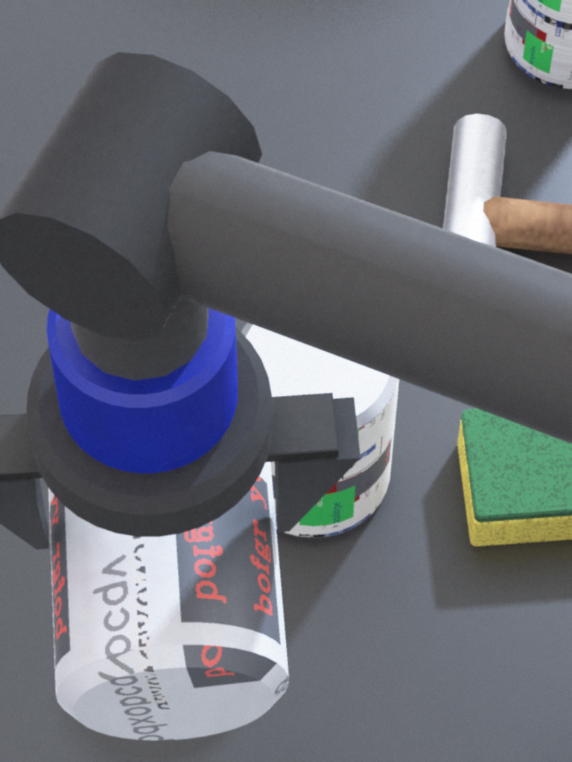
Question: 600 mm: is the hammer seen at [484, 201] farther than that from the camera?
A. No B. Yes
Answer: B

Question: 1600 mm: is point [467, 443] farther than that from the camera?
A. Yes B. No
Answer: B

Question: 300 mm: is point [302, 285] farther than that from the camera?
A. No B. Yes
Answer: B

